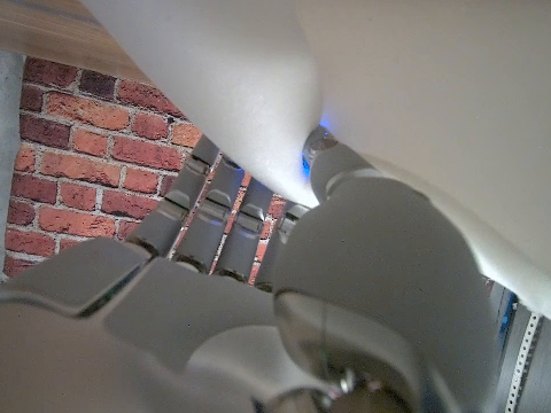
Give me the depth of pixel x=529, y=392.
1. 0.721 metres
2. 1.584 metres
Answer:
2
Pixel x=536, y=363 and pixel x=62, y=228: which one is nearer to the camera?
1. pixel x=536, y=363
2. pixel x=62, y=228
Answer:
2
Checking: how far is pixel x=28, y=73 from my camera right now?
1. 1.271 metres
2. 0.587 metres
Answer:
2
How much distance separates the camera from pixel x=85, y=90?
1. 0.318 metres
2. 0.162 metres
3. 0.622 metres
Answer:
3
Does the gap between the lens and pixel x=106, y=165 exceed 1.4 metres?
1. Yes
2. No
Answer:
2
